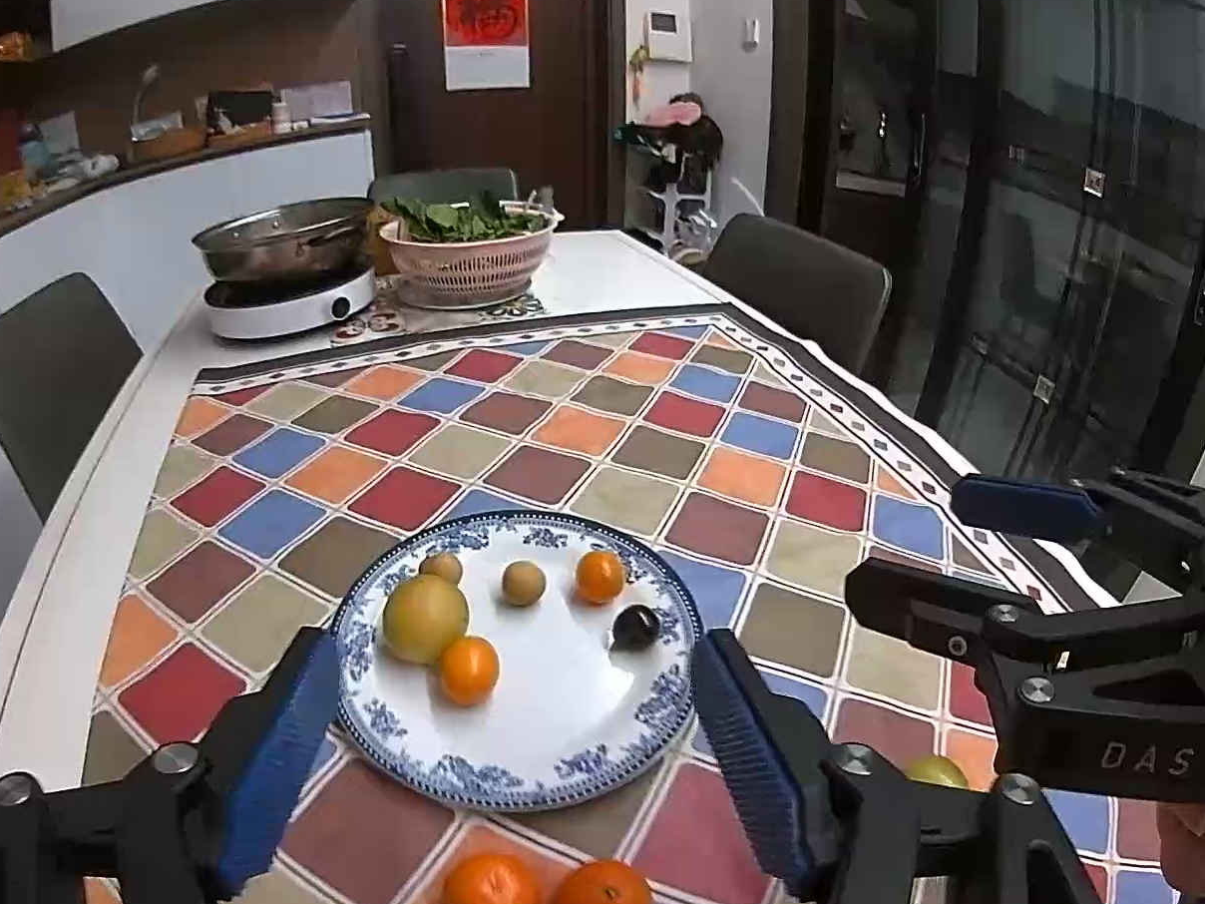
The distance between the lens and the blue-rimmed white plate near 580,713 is 31.1 centimetres.
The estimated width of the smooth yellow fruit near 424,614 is 5.0 centimetres.
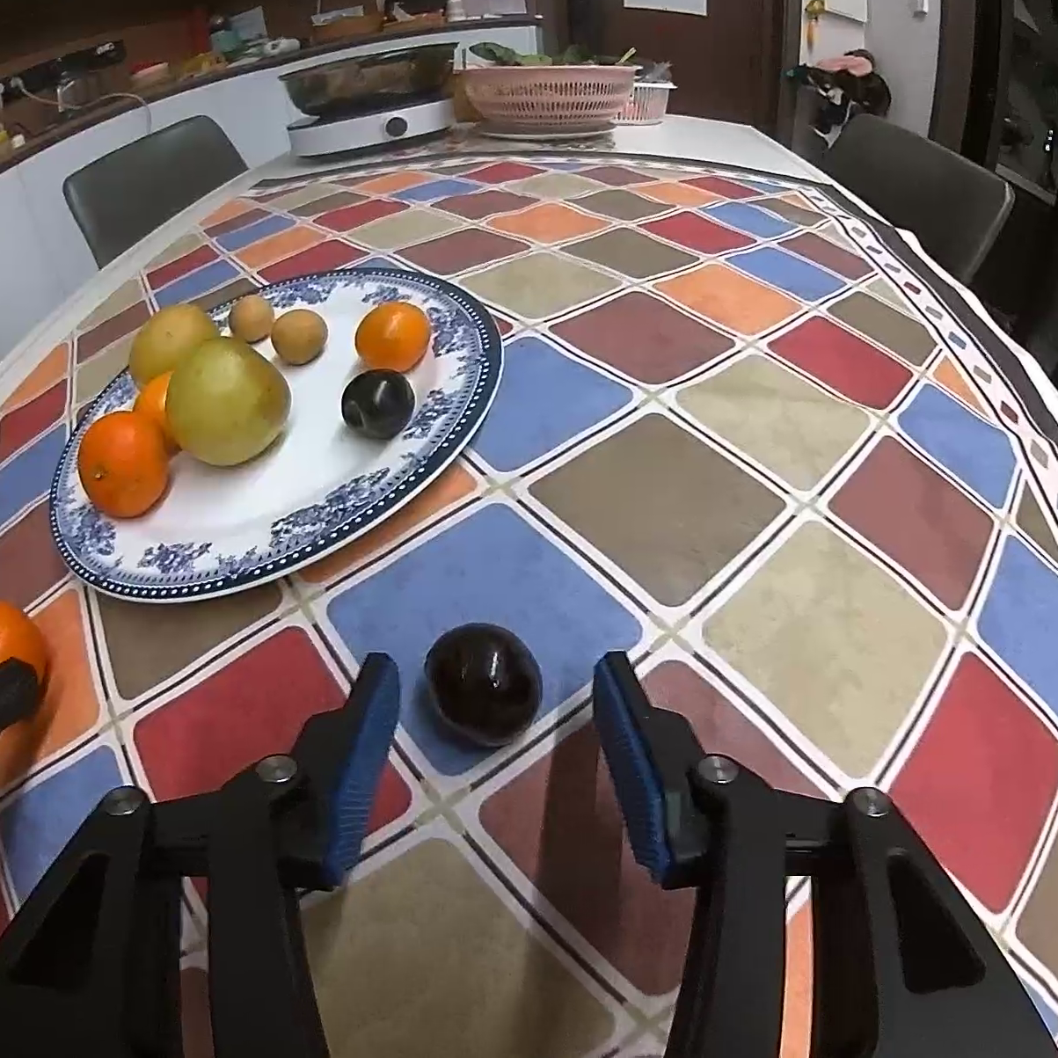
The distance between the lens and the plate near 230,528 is 17.3 centimetres.
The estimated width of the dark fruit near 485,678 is 2.9 centimetres.
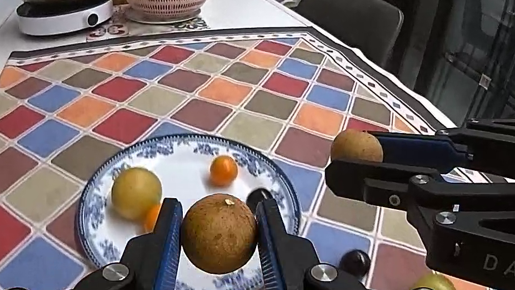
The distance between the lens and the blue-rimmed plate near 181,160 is 39.1 centimetres.
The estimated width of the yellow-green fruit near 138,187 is 4.9 centimetres.
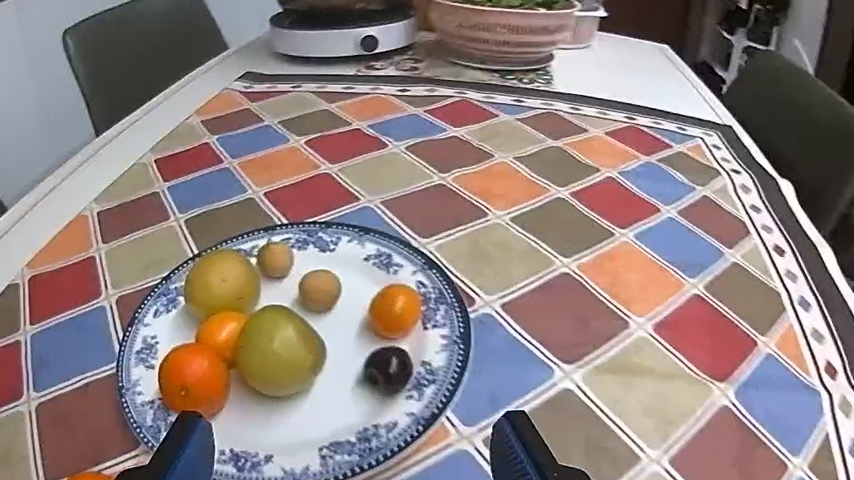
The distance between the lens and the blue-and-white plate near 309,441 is 25.7 centimetres.
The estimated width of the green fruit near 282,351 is 4.5 centimetres.
